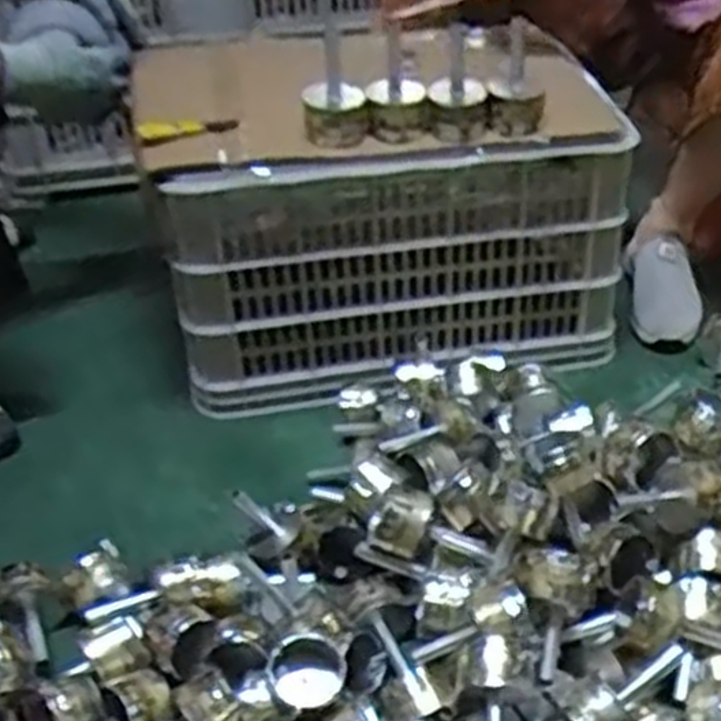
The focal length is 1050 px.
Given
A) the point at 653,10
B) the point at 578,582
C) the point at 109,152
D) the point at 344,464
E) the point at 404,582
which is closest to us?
the point at 578,582

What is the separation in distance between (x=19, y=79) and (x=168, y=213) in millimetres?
263

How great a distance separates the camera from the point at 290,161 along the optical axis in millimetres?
1129

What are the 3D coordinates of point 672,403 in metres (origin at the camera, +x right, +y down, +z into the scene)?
(0.310, 0.042, 1.018)

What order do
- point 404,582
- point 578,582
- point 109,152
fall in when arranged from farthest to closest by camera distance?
1. point 109,152
2. point 404,582
3. point 578,582

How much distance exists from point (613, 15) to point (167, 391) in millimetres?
794

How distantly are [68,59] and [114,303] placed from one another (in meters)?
0.318

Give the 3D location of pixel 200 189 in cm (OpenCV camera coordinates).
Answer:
(-15.4, -16.3, 111.6)

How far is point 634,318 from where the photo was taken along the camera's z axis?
4.612ft

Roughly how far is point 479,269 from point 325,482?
0.305 m

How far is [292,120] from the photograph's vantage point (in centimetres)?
112.3

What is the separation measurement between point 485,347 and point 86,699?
63.6 cm

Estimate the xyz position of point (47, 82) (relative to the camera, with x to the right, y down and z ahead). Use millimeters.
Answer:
(-335, -292, 1272)

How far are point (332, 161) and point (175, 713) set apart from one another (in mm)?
576

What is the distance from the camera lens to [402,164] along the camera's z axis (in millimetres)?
1138

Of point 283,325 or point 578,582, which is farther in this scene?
point 283,325

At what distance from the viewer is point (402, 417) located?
1.080 metres

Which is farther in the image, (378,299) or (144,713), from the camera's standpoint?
(378,299)

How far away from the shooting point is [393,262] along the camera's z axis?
119.6 cm

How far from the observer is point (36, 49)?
128.6 centimetres

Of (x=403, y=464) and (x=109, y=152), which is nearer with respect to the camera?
(x=403, y=464)

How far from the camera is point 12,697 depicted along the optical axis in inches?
34.22

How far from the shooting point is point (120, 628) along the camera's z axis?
3.100 feet
